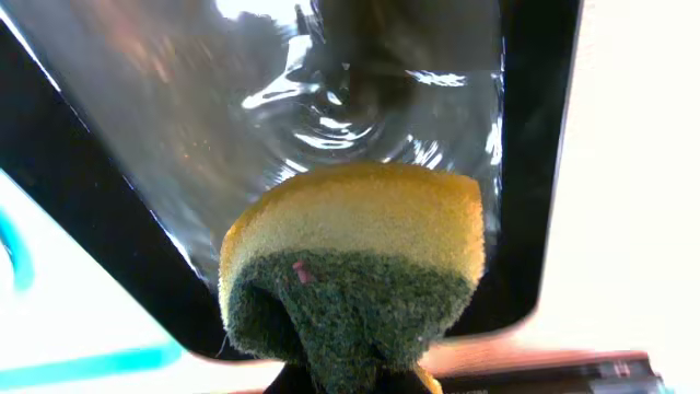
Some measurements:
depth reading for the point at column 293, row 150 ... 6.4in
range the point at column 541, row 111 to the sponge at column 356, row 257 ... 3.8in
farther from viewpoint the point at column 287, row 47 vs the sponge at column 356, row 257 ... the point at column 287, row 47
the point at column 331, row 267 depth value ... 2.7in
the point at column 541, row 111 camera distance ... 4.9in
